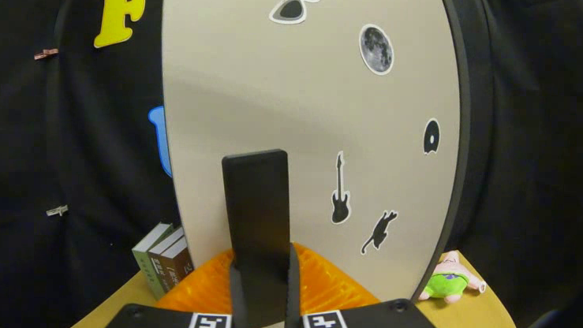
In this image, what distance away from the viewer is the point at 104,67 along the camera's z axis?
2.036 ft

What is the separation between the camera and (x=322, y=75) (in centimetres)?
13.5

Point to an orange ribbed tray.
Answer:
(332, 290)

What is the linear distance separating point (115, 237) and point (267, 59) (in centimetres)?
93.7

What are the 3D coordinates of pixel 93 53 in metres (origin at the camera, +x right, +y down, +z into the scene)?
(-0.655, -0.407, 0.596)

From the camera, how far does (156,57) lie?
644 mm

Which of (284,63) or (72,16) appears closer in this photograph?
(284,63)

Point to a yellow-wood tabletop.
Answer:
(478, 324)

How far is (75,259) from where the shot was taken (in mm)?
653

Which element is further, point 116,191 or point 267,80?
point 116,191

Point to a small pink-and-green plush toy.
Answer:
(450, 281)

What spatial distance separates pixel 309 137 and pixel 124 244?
0.93 metres

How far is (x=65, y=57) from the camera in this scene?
0.57 meters

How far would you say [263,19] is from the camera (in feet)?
0.38

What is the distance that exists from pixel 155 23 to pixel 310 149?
0.80 meters

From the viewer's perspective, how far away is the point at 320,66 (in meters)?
0.13

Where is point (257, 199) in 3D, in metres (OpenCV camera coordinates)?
(-0.015, 0.018, 0.112)

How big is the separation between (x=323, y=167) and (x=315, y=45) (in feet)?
0.26

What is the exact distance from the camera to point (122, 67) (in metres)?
0.63
